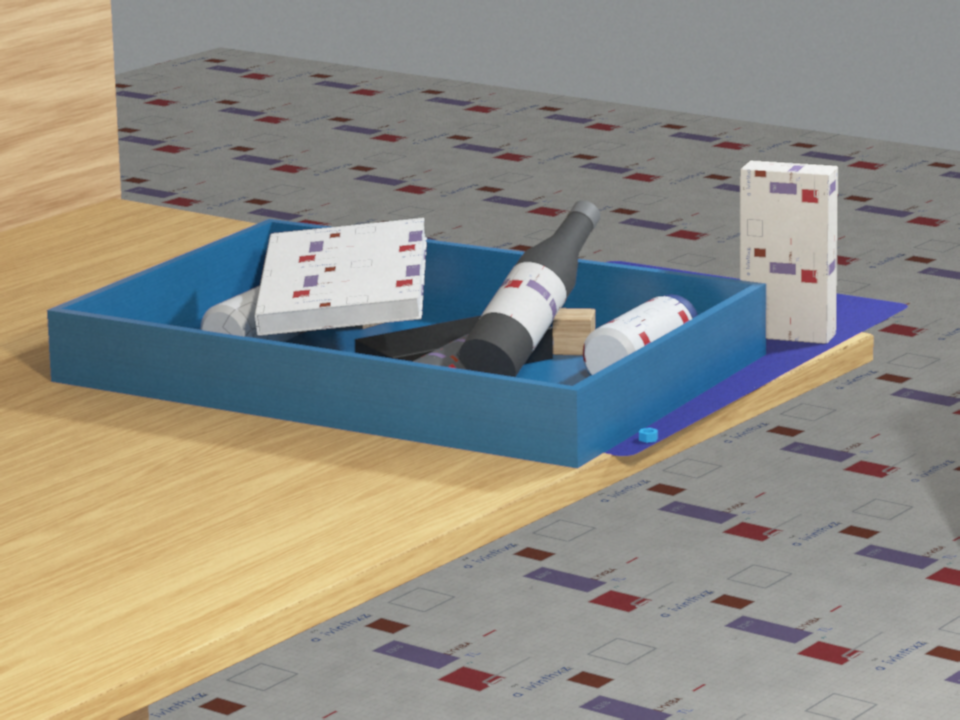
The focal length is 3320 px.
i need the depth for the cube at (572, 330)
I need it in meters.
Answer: about 3.36 meters
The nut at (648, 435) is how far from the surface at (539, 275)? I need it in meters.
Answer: about 0.22 meters
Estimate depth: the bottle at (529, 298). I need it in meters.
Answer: about 3.20 meters
